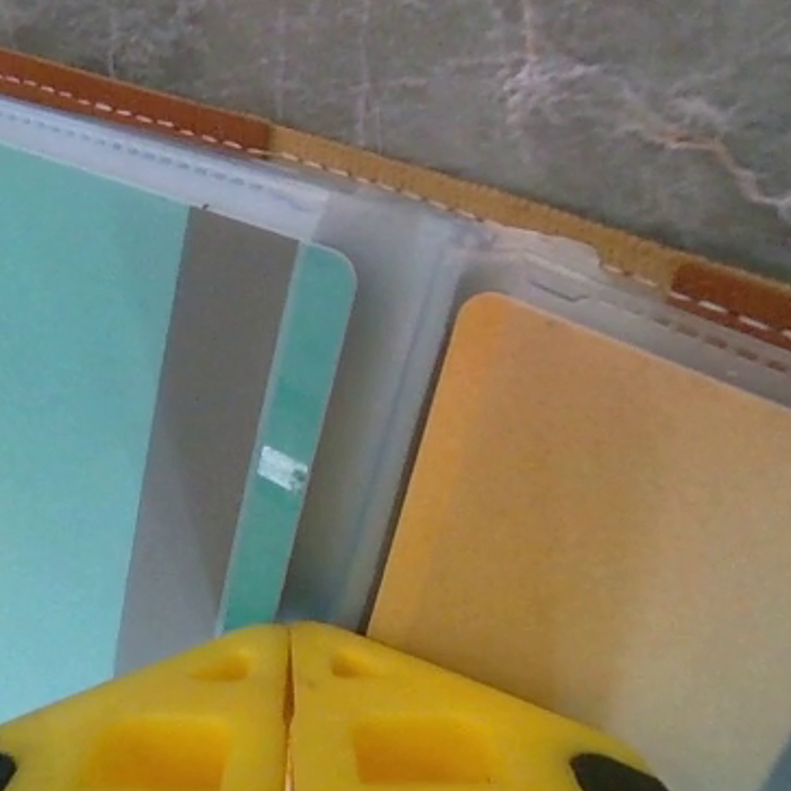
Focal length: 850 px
To make the teal card near <107, 441> bump the orange card near <628, 550> by a sideways shove, should the shove go rightward or leftward, as the camera sees it?
A: leftward
B: rightward
Answer: B: rightward
If the orange card near <628, 550> shifted slightly right in the frame, would the horizontal distance between the orange card near <628, 550> and the teal card near <107, 441> shrink?
A: yes
B: no
Answer: B: no
